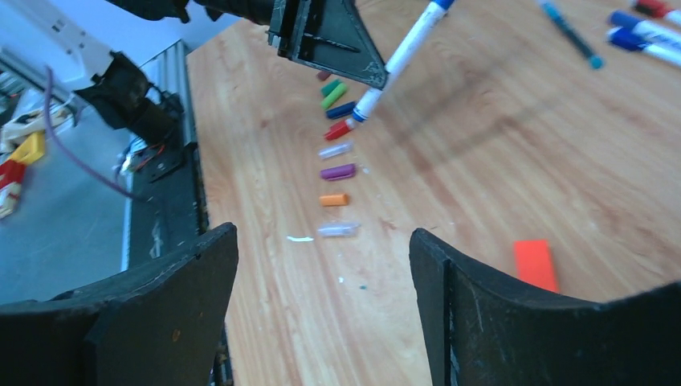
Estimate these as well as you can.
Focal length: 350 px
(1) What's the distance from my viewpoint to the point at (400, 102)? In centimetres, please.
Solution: From the viewpoint of this photo, the point at (400, 102) is 42cm away.
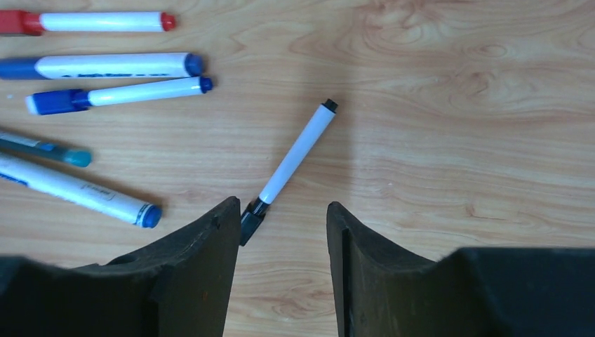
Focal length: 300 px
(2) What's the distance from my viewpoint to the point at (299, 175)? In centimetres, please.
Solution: From the viewpoint of this photo, the point at (299, 175) is 19cm away.
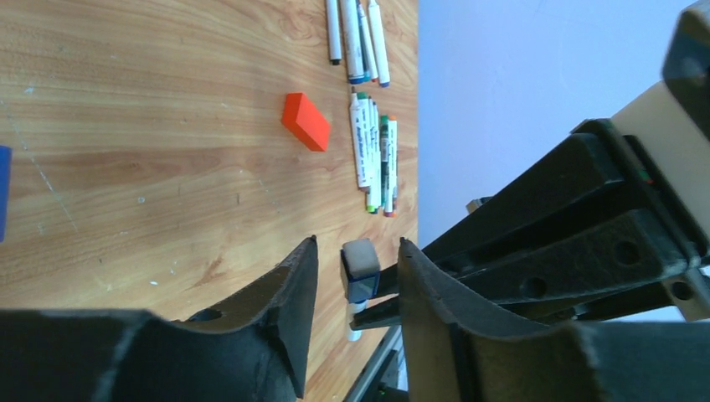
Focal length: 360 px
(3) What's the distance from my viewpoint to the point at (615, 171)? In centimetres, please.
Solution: From the viewpoint of this photo, the point at (615, 171) is 13cm away.
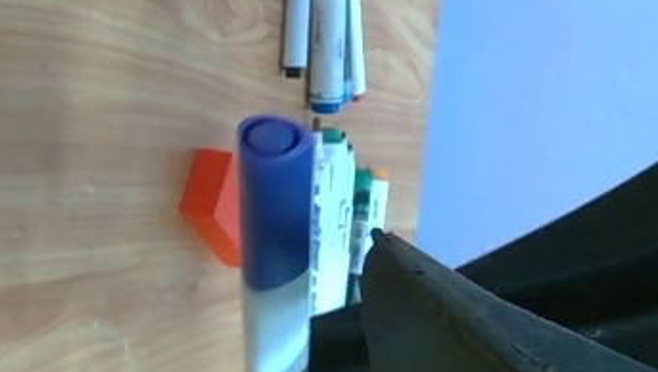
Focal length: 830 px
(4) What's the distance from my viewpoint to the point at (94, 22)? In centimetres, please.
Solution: From the viewpoint of this photo, the point at (94, 22) is 21cm away.
